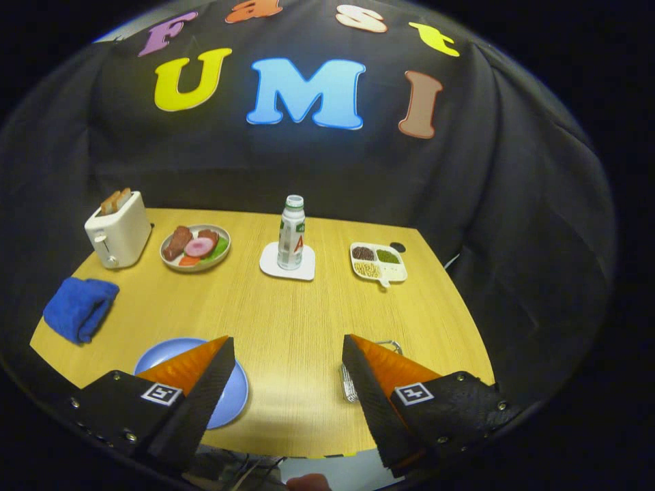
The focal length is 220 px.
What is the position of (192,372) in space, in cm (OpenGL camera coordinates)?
(-6.3, -7.1, -7.7)

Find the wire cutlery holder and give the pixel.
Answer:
[349, 383]

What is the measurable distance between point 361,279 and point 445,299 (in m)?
0.24

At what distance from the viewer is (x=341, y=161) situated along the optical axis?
0.64m

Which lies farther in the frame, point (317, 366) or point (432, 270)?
point (432, 270)

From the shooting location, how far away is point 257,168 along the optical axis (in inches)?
25.44

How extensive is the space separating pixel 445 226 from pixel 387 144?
0.38m

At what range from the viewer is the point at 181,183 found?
2.156ft

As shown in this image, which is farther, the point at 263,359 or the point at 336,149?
the point at 336,149

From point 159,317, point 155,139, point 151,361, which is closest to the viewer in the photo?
point 151,361

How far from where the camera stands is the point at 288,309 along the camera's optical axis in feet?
1.46

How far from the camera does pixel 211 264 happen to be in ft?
1.63

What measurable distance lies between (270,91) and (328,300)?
0.66 metres

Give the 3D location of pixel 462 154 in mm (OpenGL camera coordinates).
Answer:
(448, 333, -564)

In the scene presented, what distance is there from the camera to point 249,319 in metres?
0.40

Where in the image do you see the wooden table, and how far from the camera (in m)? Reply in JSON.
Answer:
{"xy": [288, 320], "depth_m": 0.418}

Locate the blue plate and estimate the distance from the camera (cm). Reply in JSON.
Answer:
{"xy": [233, 399], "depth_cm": 24.2}

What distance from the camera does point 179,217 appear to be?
0.69m

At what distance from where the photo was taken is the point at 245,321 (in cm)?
39.6

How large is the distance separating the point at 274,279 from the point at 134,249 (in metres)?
0.40
